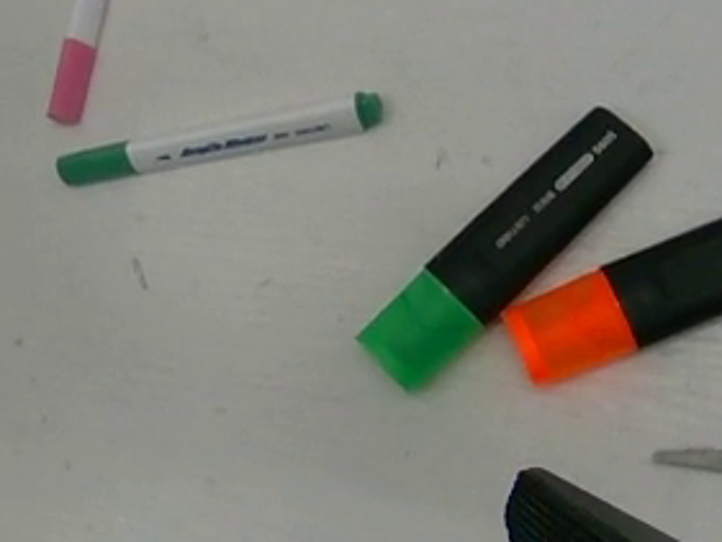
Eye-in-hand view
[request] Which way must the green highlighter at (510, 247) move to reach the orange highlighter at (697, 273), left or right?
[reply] right
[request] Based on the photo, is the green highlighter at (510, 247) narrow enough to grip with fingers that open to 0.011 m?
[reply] No.
